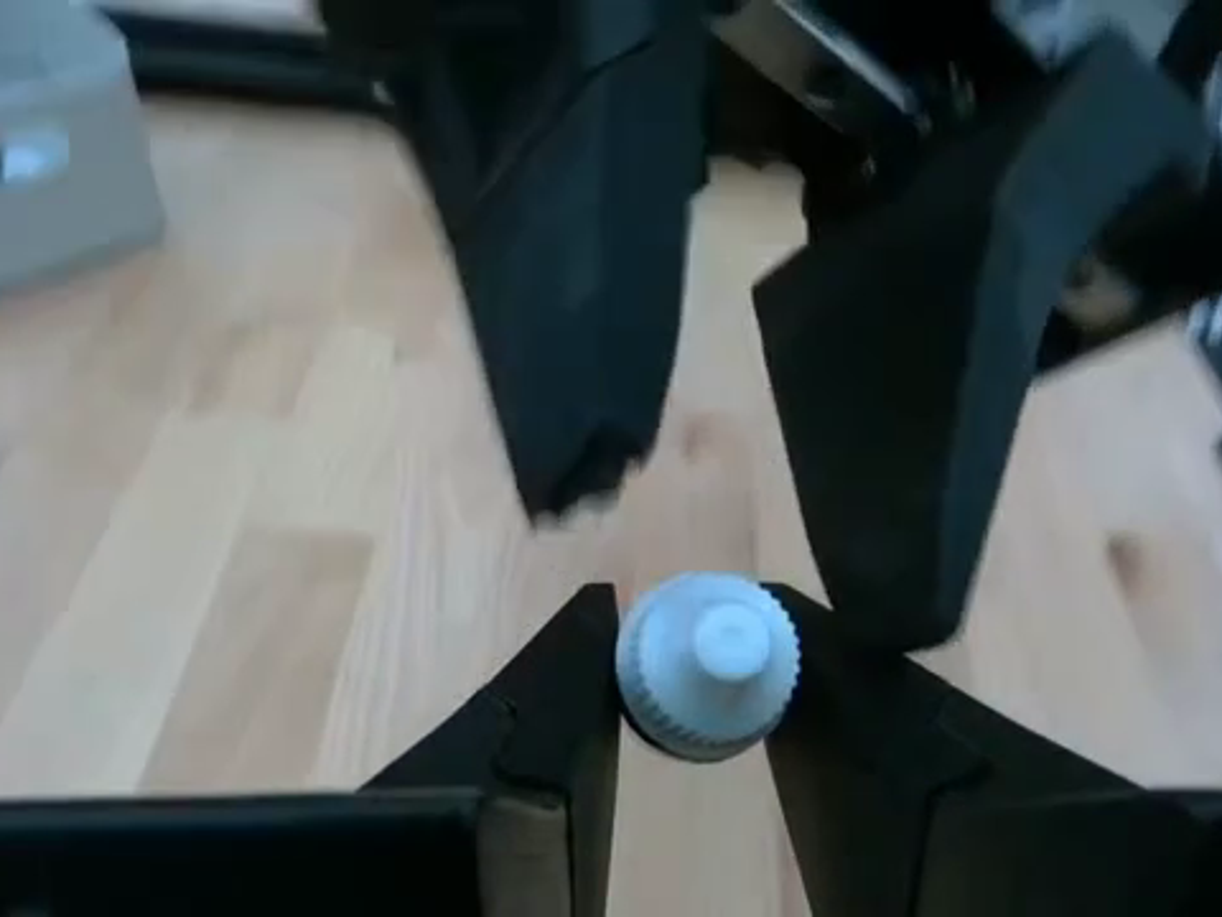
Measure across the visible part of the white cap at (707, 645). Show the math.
True size ≈ 2.0 cm
Opposite edges: (707, 574), (707, 760)
Size in the image = 760 - 574 = 186 px
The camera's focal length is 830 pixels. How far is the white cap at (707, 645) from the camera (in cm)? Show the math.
Depth = focal length * true size / size in the image = 830 * 2.0 / 186 = 8.9 cm
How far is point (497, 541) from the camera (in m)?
0.299
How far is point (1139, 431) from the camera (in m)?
0.365
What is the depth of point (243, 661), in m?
0.262
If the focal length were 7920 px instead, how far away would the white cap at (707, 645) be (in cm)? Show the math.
Depth = focal length * true size / size in the image = 7920 * 2.0 / 186 = 85.2 cm
